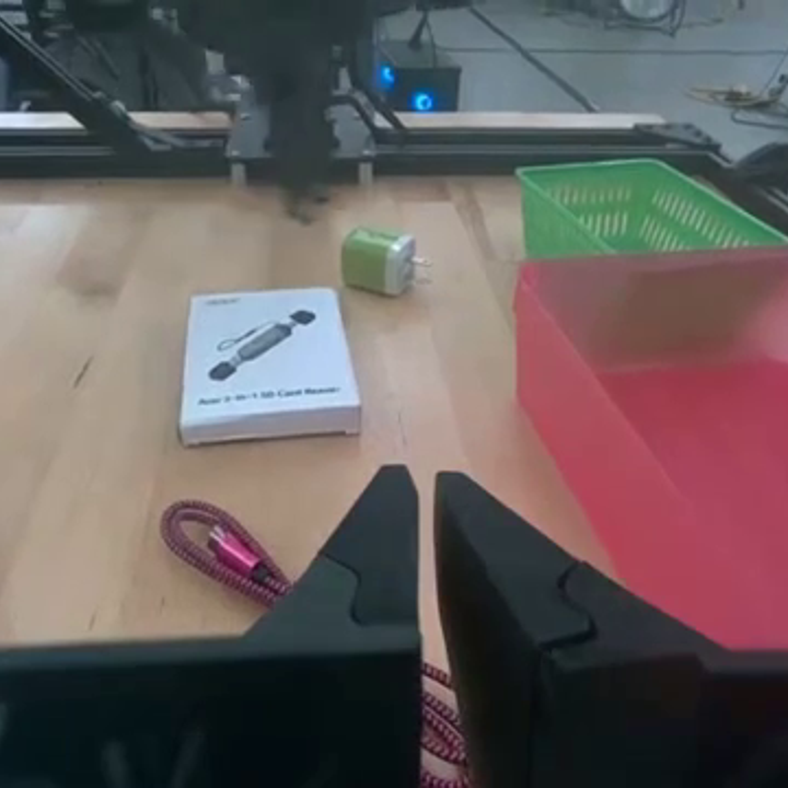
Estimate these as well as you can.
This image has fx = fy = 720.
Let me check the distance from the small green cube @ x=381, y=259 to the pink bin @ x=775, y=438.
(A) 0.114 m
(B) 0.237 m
B
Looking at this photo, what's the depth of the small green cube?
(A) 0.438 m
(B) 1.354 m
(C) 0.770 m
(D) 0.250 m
A
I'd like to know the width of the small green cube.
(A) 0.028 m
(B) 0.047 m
B
